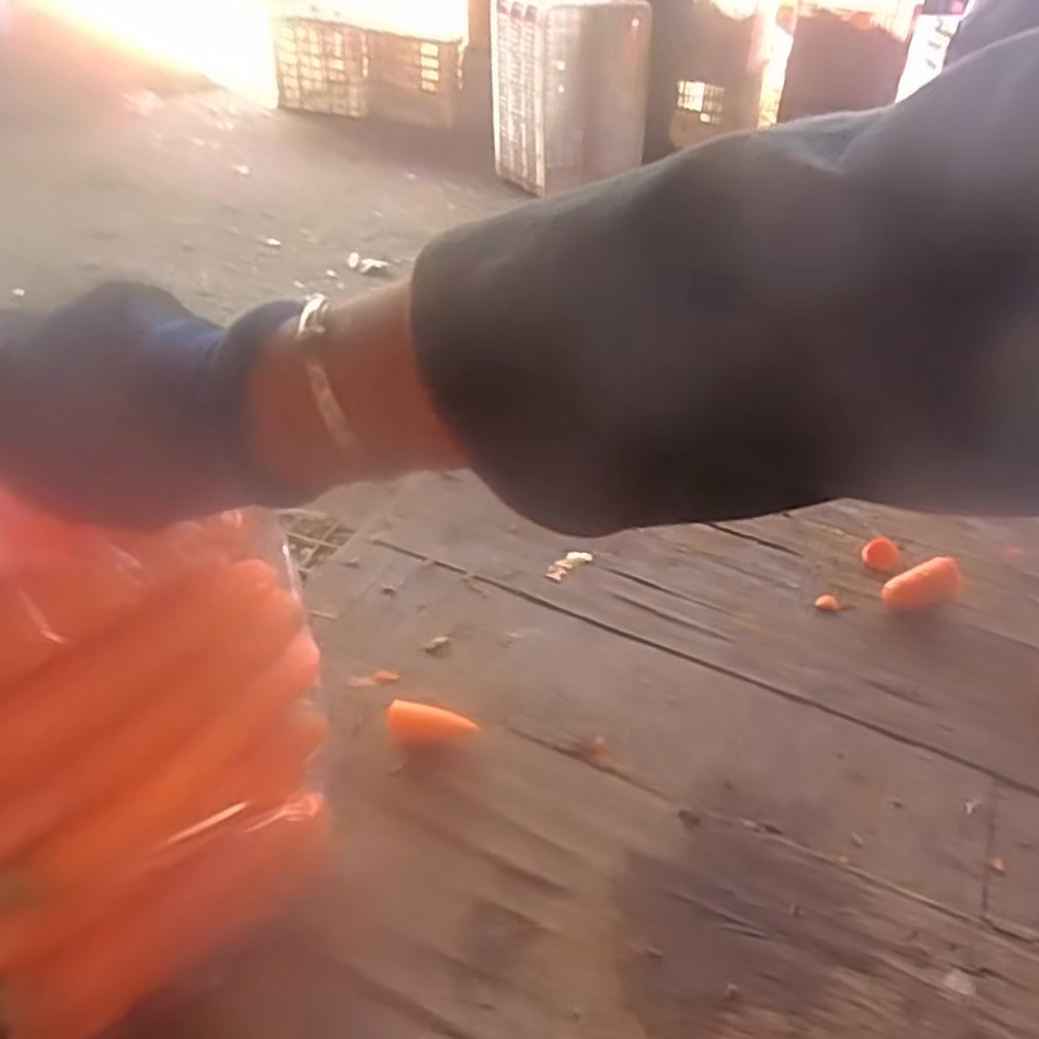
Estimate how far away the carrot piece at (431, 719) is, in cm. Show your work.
Edge pixels: (385, 720), (478, 730)
True span ≈ 7.1 cm
Apparent span = √((478 - 385)² + (730 - 720)²) = 94 px
Focal length ≈ 840 px
Depth = focal length × true span / apparent span = 840 × 7.1 / 94 = 63.4 cm
